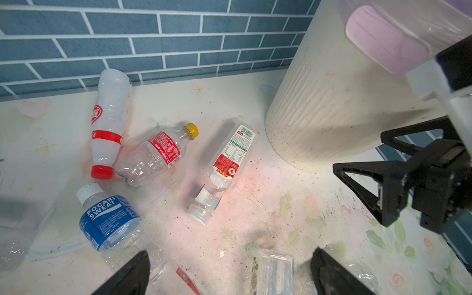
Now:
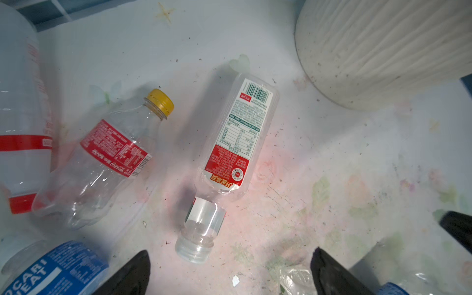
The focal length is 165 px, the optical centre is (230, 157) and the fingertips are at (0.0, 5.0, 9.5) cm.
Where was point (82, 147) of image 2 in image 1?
[149, 142]
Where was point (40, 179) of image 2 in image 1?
[112, 159]
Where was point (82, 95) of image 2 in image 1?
[143, 121]
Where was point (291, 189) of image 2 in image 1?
[266, 197]
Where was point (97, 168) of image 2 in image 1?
[155, 154]
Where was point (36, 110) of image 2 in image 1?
[122, 122]
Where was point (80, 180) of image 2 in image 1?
[142, 160]
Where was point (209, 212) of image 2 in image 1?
[210, 199]
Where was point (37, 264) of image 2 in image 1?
[110, 198]
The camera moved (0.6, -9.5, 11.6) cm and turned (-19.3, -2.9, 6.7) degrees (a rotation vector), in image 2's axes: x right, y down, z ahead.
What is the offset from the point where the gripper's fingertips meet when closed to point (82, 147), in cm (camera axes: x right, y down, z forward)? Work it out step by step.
In image 1: (149, 142)
Lens distortion: small
With the camera's turn undone = (149, 142) rotated by (19.3, 2.9, -6.7) degrees = (148, 93)
Parallax in x = 148 - 82 = 66 px
Pixels from centre = 148 - 230 = -82 px
Depth = (focal length * move right - pixels from centre * move ahead) / parallax = (165 * 0.6 - (-82) * 11.6) / 66 = (99 - (-951.2)) / 66 = 1050.2 / 66 = 15.9 cm
Right of the camera = (x - centre x) * depth / focal length = (82 - 230) * 15.9 / 165 = -14.3 cm
Down from the camera = (y - centre y) * depth / focal length = (147 - 157) * 15.9 / 165 = -1.0 cm
From the fingertips = (right, down, depth) - fingertips = (-14.3, -1.0, 15.9) - (0.0, 5.0, 9.5) = (-14.3, -6.0, 6.4) cm
Would the fingertips close on that exact spot? no
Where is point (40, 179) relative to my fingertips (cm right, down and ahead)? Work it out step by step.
In image 1: (112, 159)
Lens distortion: small
With the camera's turn undone = (112, 159) rotated by (19.3, 2.9, -6.7) degrees = (118, 116)
Parallax in x = 118 - 40 = 78 px
Pixels from centre = 118 - 230 = -112 px
Depth = (focal length * move right - pixels from centre * move ahead) / parallax = (165 * 0.6 - (-112) * 11.6) / 78 = (99 - (-1299.2)) / 78 = 1398.2 / 78 = 17.9 cm
Right of the camera ~ -20.6 cm
Down from the camera ~ 2.1 cm
From the fingertips = (right, down, depth) - fingertips = (-20.6, 2.1, 17.9) - (0.0, 5.0, 9.5) = (-20.6, -2.9, 8.4) cm
Would the fingertips close on that exact spot? no
